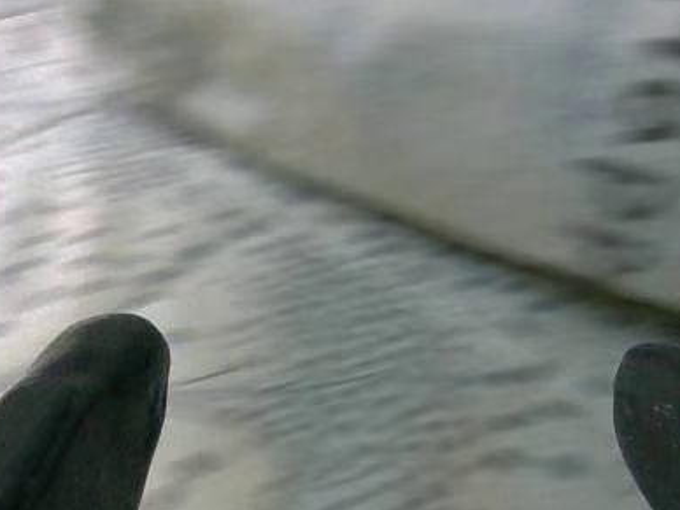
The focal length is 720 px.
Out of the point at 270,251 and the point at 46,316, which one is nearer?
the point at 46,316

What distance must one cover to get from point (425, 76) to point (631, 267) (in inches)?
2.87

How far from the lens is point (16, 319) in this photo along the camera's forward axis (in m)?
0.20

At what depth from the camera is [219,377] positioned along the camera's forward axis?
0.19m

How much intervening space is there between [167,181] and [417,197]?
9.4 centimetres

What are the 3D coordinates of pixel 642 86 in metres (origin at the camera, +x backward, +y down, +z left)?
(-0.157, -0.036, -0.066)

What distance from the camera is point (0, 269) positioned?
0.706 feet

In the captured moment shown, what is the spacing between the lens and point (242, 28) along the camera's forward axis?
21.1 cm

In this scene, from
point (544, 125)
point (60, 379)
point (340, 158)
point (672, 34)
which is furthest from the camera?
point (340, 158)

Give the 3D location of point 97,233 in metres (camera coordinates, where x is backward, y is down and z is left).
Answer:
(-0.230, -0.006, 0.078)

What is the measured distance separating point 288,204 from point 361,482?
0.11 meters

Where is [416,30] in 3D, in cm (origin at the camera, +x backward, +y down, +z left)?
(-18.1, -5.5, -1.9)

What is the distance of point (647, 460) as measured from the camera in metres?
0.09

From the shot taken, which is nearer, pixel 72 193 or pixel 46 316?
pixel 46 316

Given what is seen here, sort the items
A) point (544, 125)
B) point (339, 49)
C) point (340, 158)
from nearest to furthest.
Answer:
point (544, 125) < point (339, 49) < point (340, 158)

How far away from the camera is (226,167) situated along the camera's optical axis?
0.864 ft

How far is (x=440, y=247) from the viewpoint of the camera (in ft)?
0.78

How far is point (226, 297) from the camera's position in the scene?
8.33 inches

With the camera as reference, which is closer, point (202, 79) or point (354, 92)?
point (354, 92)

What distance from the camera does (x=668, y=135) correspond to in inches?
6.22

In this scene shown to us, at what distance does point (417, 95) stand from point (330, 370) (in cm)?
7.7

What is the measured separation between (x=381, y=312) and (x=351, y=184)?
0.152ft

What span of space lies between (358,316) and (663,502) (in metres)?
0.13
